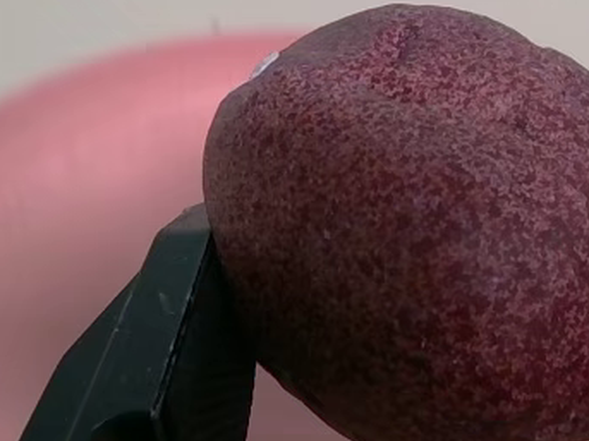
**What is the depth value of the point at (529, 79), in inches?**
The point at (529, 79) has a depth from the camera of 2.8 in.

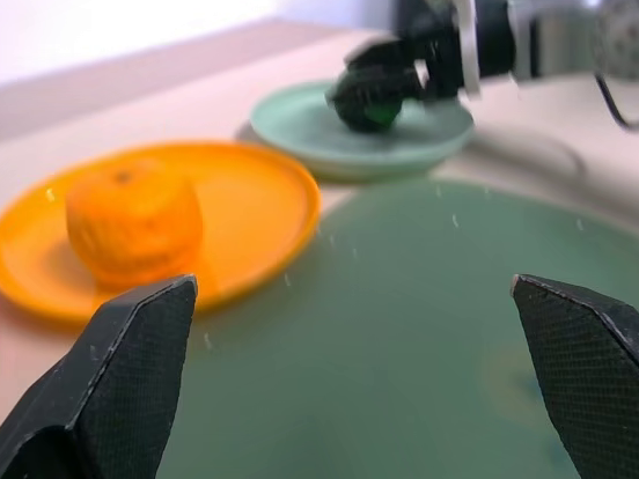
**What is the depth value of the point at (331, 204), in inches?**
The point at (331, 204) has a depth from the camera of 12.5 in.

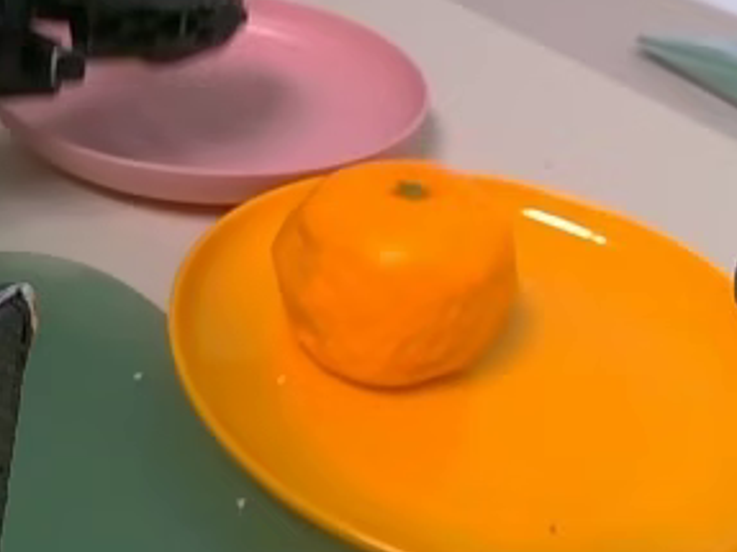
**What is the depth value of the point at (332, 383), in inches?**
The point at (332, 383) has a depth from the camera of 11.7 in.

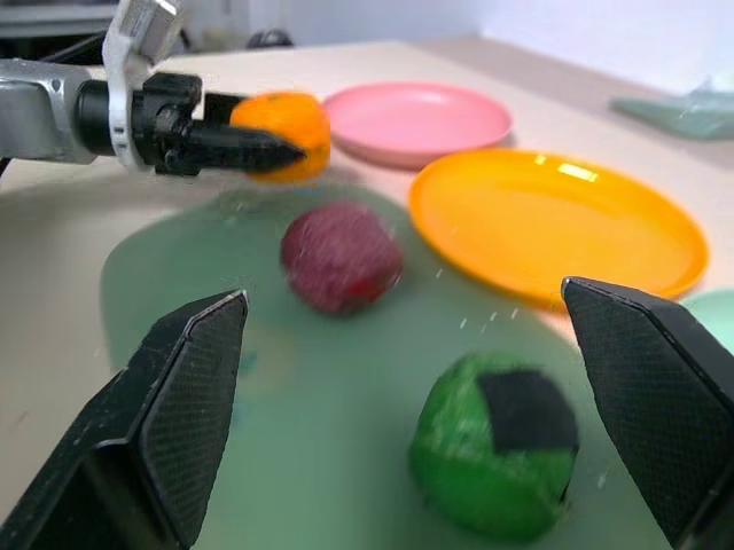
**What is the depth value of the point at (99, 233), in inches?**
The point at (99, 233) has a depth from the camera of 12.0 in.

